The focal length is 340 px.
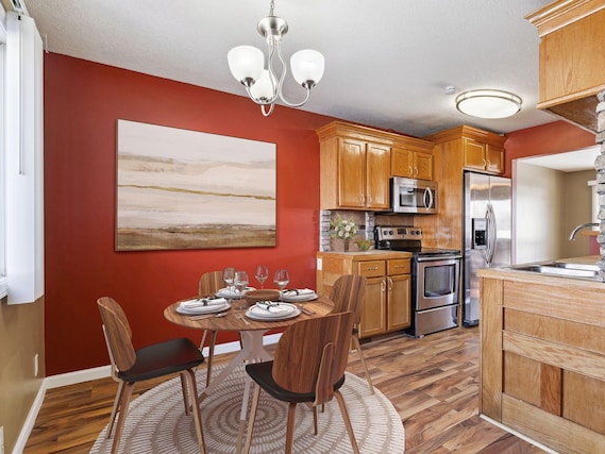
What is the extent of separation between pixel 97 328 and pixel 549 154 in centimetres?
524

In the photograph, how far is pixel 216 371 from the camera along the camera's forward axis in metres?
2.86

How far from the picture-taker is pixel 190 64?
9.18 ft

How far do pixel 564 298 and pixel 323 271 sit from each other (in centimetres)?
235

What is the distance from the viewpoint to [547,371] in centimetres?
183

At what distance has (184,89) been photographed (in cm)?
315

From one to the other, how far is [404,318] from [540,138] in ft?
9.59

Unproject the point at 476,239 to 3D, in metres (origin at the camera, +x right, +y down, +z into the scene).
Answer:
(2.22, 0.16, 4.25)

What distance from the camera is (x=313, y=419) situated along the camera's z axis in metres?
2.11

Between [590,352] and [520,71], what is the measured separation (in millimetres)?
2347

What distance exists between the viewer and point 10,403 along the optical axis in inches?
68.9

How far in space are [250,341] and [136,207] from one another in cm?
159

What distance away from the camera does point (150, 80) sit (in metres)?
3.01

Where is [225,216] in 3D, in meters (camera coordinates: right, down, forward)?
(-0.74, -0.10, 3.32)

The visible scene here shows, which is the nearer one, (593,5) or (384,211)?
(593,5)

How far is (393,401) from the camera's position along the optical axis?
235cm

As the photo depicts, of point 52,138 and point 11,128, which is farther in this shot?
point 52,138

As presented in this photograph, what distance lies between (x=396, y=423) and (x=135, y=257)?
2.38 meters

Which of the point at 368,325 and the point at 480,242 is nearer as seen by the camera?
the point at 368,325

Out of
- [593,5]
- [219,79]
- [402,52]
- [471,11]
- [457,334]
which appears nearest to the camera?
[593,5]

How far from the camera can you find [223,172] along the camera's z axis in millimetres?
3304

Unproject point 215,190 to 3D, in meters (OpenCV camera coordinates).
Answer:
(-0.83, -0.34, 3.26)

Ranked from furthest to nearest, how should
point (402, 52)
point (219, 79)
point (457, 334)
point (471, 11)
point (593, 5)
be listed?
point (457, 334), point (219, 79), point (402, 52), point (471, 11), point (593, 5)
